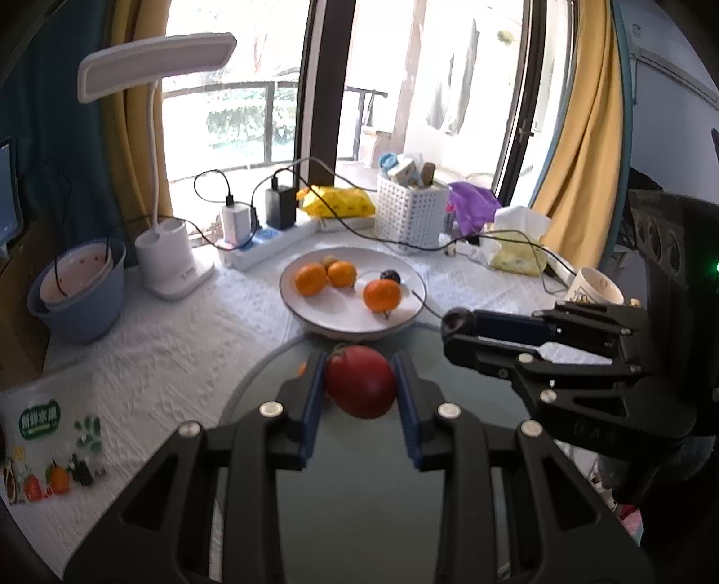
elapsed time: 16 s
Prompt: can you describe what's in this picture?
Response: a gripper holds a round red item over a table with a plate of fruit, a desk lamp, a white basket and other household things, in front of a bright glass door.

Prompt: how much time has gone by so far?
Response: 16 seconds

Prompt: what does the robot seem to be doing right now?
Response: it's picking up or moving a round red item with its gripper.

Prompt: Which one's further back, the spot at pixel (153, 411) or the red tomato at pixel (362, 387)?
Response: the spot at pixel (153, 411)

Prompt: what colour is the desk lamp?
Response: white

